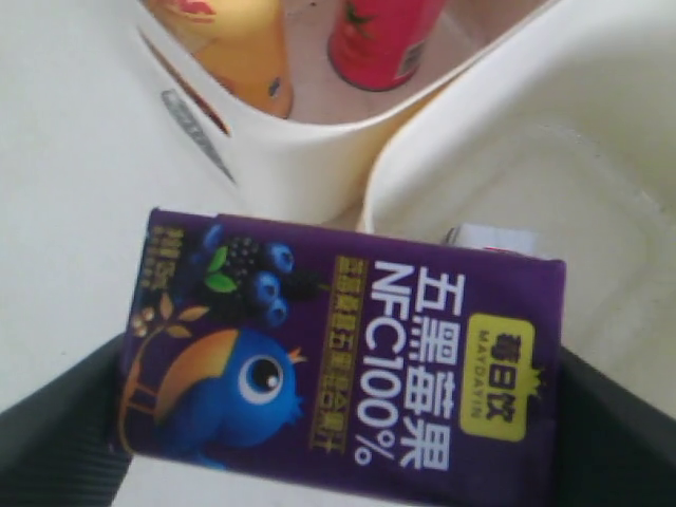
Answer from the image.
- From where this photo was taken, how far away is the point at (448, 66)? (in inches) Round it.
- 15 inches
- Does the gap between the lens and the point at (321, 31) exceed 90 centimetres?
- Nope
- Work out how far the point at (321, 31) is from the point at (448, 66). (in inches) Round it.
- 4 inches
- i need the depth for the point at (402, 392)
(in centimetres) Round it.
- 8 centimetres
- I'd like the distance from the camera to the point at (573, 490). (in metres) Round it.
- 0.08 metres
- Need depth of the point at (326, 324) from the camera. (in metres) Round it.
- 0.09 metres
